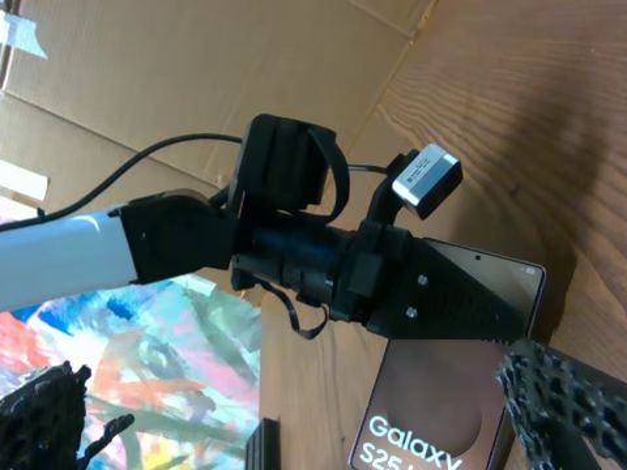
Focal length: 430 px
Question: Say the depth of the phone at column 453, row 405. [centimetres] A rough figure will do.
Answer: About 27 centimeters

Question: Say the depth of the surface at column 244, row 376. [centimetres] A rough figure will do.
Answer: About 106 centimeters

Question: Say the depth of the surface at column 137, row 272. [centimetres] A rough figure will do.
Answer: About 28 centimeters

Question: Say the depth of the surface at column 265, row 78. [centimetres] A rough figure will do.
Answer: About 73 centimeters

Question: Say the depth of the surface at column 340, row 422. [centimetres] A rough figure will do.
Answer: About 44 centimeters

Question: Say the depth of the surface at column 623, row 127. [centimetres] A rough figure will do.
Answer: About 28 centimeters

